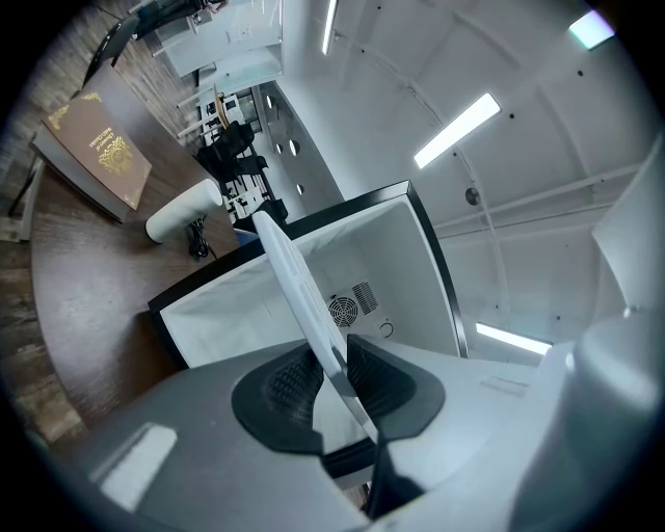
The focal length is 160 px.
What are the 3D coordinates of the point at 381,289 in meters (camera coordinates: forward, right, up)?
(0.404, 0.126, -0.072)

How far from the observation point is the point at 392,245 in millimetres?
298

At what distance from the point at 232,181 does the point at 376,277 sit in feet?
8.679

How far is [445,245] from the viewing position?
233.6 cm

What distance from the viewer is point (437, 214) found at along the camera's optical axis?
215.3 centimetres

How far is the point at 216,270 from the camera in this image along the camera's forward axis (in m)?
0.168

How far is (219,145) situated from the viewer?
4.655 ft

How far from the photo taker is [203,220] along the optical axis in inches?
14.69

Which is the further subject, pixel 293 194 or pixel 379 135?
pixel 293 194

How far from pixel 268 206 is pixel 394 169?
216.7 cm

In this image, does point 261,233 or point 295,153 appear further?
point 295,153

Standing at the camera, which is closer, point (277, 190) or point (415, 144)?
point (415, 144)

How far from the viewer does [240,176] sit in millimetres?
2297

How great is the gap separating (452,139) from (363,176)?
1.773 meters

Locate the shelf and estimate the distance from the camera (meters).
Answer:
[296,291], 0.081 meters

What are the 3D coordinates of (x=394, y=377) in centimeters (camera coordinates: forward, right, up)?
(5.9, 2.7, -5.2)

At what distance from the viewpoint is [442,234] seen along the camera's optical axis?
2284 millimetres

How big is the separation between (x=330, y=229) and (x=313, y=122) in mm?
3525
